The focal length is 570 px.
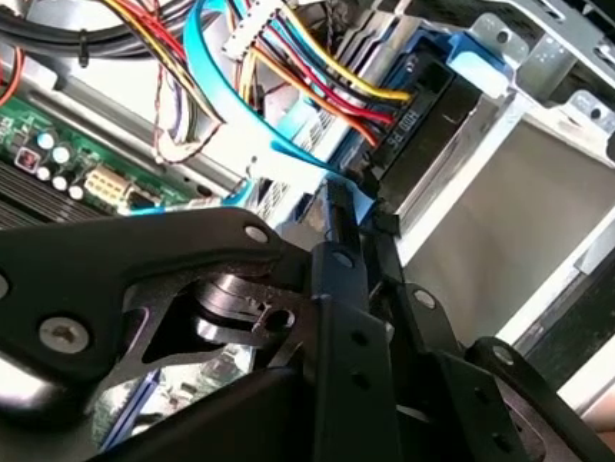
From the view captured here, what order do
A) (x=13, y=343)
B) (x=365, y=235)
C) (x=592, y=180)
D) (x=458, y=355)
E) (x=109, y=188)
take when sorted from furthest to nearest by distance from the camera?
(x=109, y=188)
(x=592, y=180)
(x=365, y=235)
(x=458, y=355)
(x=13, y=343)

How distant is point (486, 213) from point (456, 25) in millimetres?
132

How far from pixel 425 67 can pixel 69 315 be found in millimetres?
122

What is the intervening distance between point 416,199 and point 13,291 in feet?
0.426

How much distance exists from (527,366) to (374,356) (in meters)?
0.047

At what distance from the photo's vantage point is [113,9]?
0.751 feet

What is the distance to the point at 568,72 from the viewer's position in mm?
167

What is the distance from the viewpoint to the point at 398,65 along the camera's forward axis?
16.9 cm

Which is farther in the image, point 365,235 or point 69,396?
point 365,235

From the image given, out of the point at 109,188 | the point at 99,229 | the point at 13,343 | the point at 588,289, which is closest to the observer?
the point at 13,343

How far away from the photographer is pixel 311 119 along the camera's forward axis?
0.219 metres

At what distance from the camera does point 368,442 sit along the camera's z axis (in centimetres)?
7.2

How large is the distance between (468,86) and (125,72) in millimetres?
206

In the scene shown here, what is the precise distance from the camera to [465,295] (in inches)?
10.15

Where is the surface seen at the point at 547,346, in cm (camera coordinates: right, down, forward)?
(7.5, 3.6, 17.4)

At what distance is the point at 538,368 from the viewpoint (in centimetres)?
17.6

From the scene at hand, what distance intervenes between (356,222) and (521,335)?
2.94 inches

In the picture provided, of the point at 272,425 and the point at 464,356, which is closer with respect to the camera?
the point at 272,425

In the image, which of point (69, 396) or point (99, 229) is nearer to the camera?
point (69, 396)

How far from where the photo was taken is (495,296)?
23.5cm

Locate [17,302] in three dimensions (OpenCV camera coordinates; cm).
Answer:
(-3.6, 0.9, 7.1)

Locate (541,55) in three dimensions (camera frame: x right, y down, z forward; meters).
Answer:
(0.067, -0.050, 0.163)

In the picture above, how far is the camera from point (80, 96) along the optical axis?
1.013 ft
